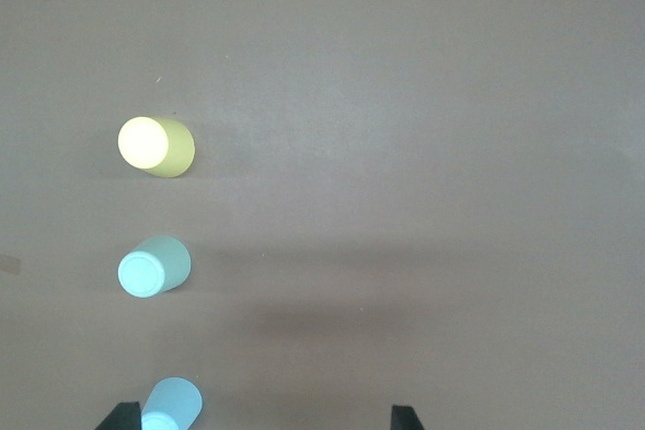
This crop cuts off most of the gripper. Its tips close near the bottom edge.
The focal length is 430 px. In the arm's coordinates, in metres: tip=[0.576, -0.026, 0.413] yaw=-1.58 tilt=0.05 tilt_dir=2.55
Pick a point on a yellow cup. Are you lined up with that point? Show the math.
Yellow cup: pixel (159, 146)
Going straight down, the gripper lands at: (296, 256)
Error right in the picture ~ -0.150 m
Error up in the picture ~ 0.139 m
Picture right, in the arm's axes = (cos(yaw), sin(yaw)) = (cos(-1.58), sin(-1.58)) = (-0.009, -1.000)
Picture up, in the arm's axes = (-sin(yaw), cos(yaw)) = (1.000, -0.009)
Move = error right * picture right + error up * picture up = -0.150 * (-0.009, -1.000) + 0.139 * (1.000, -0.009) = (0.140, 0.149) m
Target = tip + move = (0.576, -0.026) + (0.140, 0.149) = (0.716, 0.123) m
Length of the move = sqrt(0.140**2 + 0.149**2) = 0.204 m
Lined up (within 0.02 m)? 0.204 >= 0.02, so no
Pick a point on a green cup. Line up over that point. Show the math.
Green cup: pixel (154, 268)
Going straight down, the gripper lands at: (296, 256)
Error right in the picture ~ -0.159 m
Error up in the picture ~ 0.002 m
Picture right, in the arm's axes = (cos(yaw), sin(yaw)) = (cos(-1.58), sin(-1.58)) = (-0.009, -1.000)
Picture up, in the arm's axes = (-sin(yaw), cos(yaw)) = (1.000, -0.009)
Move = error right * picture right + error up * picture up = -0.159 * (-0.009, -1.000) + 0.002 * (1.000, -0.009) = (0.003, 0.159) m
Target = tip + move = (0.576, -0.026) + (0.003, 0.159) = (0.579, 0.133) m
Length of the move = sqrt(0.003**2 + 0.159**2) = 0.159 m
Lined up to begin with (within 0.02 m)? 0.159 >= 0.02, so no
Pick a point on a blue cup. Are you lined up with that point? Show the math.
Blue cup: pixel (170, 411)
Going straight down, the gripper lands at: (296, 256)
Error right in the picture ~ -0.159 m
Error up in the picture ~ -0.186 m
Picture right, in the arm's axes = (cos(yaw), sin(yaw)) = (cos(-1.58), sin(-1.58)) = (-0.009, -1.000)
Picture up, in the arm's axes = (-sin(yaw), cos(yaw)) = (1.000, -0.009)
Move = error right * picture right + error up * picture up = -0.159 * (-0.009, -1.000) + (-0.186) * (1.000, -0.009) = (-0.185, 0.161) m
Target = tip + move = (0.576, -0.026) + (-0.185, 0.161) = (0.391, 0.135) m
Length of the move = sqrt((-0.185)**2 + 0.161**2) = 0.245 m
Lined up (within 0.02 m)? 0.245 >= 0.02, so no
